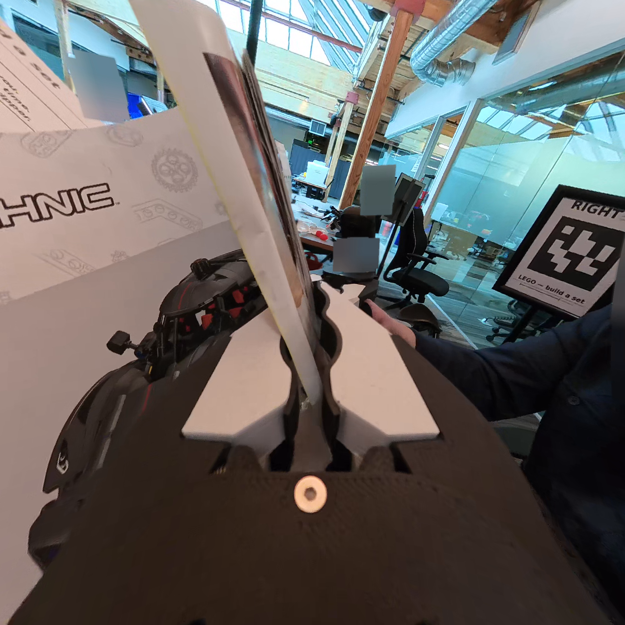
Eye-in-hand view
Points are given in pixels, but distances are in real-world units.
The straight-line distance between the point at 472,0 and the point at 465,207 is 182.6 cm.
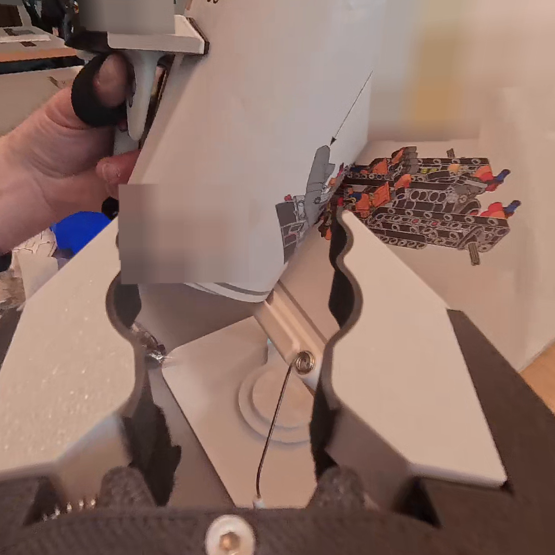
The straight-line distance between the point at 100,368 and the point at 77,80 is 19.7 cm.
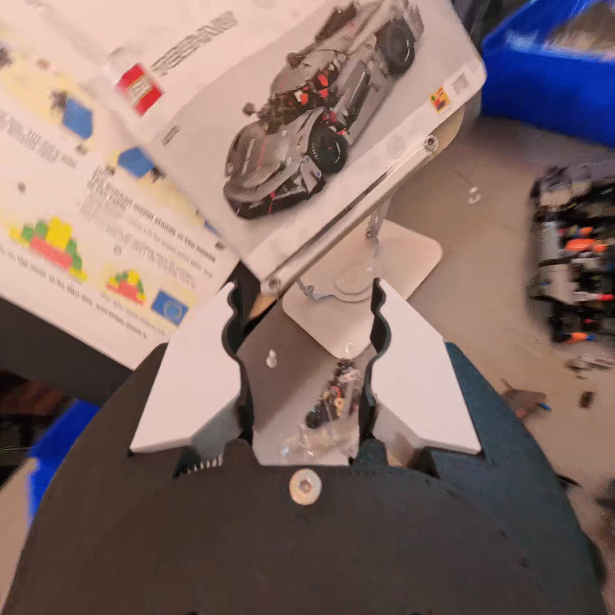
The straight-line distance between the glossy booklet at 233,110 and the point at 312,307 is 27.2 cm.
